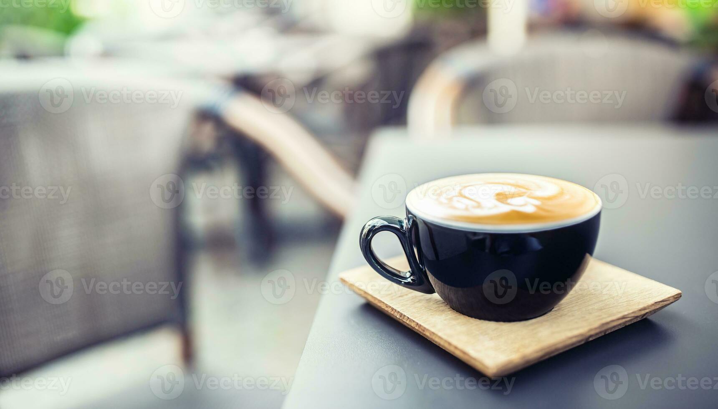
the black coffee cup at (x=488, y=263) z-depth ... 0.407 m
pixel (x=16, y=296) z-depth ... 0.699 m
distance camera to the wooden serving board at (x=520, y=339) ... 0.408 m
far object pixel (x=31, y=300) vs the blurred wicker chair at (x=550, y=71) ... The blurred wicker chair at (x=550, y=71)
proximity winner pixel (x=1, y=241) vs pixel (x=473, y=93) ... Pixel (x=1, y=241)
Euclidean distance the blurred wicker chair at (x=550, y=71) to the black coffee cup at (x=488, y=263) ... 0.879 m
